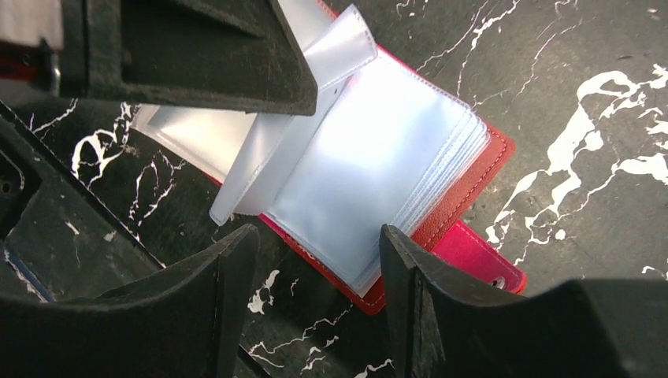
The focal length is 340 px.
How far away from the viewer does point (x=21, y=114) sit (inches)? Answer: 8.5 inches
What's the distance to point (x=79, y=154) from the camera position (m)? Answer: 0.205 meters
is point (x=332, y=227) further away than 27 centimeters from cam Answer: No
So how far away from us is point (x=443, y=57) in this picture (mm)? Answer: 162 millimeters
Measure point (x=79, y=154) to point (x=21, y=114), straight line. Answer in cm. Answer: 5.4 centimeters
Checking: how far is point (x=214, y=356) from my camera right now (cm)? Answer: 9.5 centimeters
